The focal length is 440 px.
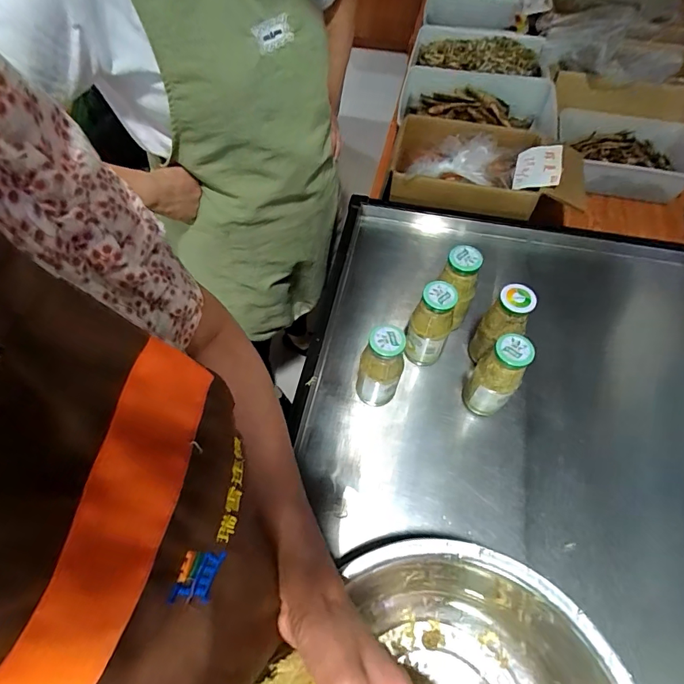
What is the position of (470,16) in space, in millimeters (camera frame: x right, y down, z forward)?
(375, -953, 1275)

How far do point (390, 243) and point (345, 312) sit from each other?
7.88 inches

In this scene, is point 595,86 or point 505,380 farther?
point 595,86

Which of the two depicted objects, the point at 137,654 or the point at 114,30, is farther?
the point at 114,30

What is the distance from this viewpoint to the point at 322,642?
258 mm

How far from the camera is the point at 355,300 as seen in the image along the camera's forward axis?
0.835 meters

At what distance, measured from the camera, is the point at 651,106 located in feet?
3.461

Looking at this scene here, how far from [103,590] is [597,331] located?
1.208 m

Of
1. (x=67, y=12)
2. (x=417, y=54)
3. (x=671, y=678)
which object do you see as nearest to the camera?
(x=67, y=12)

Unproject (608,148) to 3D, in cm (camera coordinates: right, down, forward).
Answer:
(63.2, -45.7, 103.1)

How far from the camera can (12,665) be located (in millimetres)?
134

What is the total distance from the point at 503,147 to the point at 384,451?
729mm

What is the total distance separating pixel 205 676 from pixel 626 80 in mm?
1329

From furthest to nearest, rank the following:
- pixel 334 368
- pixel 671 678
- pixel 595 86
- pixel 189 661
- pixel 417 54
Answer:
1. pixel 417 54
2. pixel 595 86
3. pixel 334 368
4. pixel 671 678
5. pixel 189 661

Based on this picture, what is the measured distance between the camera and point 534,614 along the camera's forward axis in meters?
0.486

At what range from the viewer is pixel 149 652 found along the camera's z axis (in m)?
0.176

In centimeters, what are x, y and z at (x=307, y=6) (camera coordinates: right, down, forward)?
(-4.6, -44.4, 57.6)

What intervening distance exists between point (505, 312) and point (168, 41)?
543mm

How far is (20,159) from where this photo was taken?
0.544 ft

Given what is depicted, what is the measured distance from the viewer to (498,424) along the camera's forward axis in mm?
702

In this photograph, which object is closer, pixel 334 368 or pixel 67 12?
pixel 67 12

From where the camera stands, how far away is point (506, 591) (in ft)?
1.616

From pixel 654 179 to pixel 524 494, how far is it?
0.813 metres
